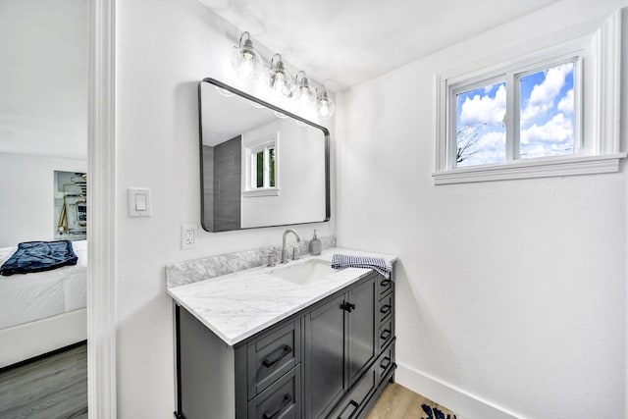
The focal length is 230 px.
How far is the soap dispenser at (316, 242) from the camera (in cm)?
178.2
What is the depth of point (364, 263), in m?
1.520
